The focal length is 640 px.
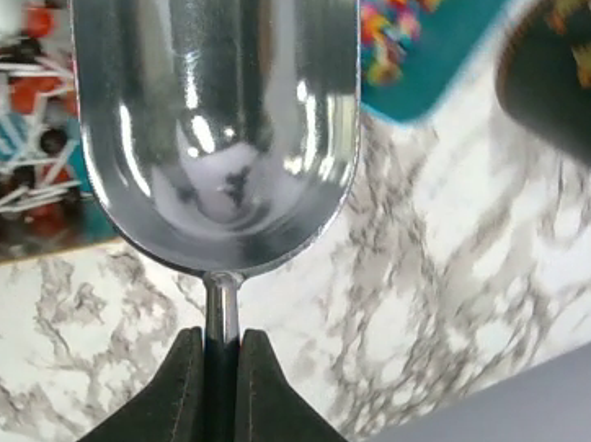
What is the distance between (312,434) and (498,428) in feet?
2.117

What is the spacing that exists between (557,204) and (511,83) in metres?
0.148

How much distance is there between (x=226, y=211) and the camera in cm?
13.1

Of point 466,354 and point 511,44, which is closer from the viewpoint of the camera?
point 511,44

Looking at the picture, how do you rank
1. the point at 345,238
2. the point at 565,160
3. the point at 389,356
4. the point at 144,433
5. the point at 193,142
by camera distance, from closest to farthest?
the point at 144,433 → the point at 193,142 → the point at 345,238 → the point at 565,160 → the point at 389,356

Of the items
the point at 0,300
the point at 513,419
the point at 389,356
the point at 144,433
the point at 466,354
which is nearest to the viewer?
the point at 144,433

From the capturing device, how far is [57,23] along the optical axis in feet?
0.954

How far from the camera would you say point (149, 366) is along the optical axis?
0.443 metres

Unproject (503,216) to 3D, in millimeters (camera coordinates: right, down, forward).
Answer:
(159, -3, 503)

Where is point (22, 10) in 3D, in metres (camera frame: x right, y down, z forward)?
(-0.122, -0.094, 0.283)

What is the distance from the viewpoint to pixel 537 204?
0.512 metres

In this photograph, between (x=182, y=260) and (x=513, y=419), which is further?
(x=513, y=419)

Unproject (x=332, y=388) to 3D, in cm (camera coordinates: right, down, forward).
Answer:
(3.1, 14.3, 53.9)

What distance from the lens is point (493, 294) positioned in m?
0.555

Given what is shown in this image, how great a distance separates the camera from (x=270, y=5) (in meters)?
0.122

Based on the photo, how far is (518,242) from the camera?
1.730ft

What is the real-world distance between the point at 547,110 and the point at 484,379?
325 millimetres

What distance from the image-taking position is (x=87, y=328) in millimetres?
405

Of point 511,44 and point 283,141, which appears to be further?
point 511,44

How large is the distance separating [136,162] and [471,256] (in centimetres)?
42.2

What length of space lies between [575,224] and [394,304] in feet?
0.556

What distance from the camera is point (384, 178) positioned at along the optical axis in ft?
1.426

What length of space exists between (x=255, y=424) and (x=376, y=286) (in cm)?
40.7
